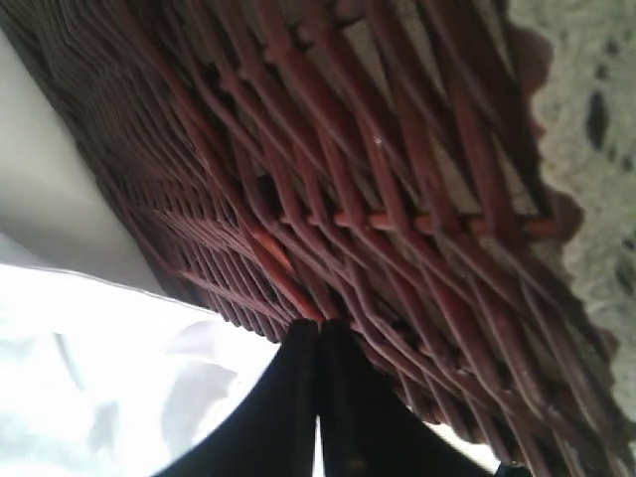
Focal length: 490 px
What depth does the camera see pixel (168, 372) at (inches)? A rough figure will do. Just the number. 14
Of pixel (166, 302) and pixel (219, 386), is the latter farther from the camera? yes
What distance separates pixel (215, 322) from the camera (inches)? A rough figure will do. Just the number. 14
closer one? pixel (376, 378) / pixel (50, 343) pixel (376, 378)
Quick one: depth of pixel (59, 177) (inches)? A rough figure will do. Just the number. 12
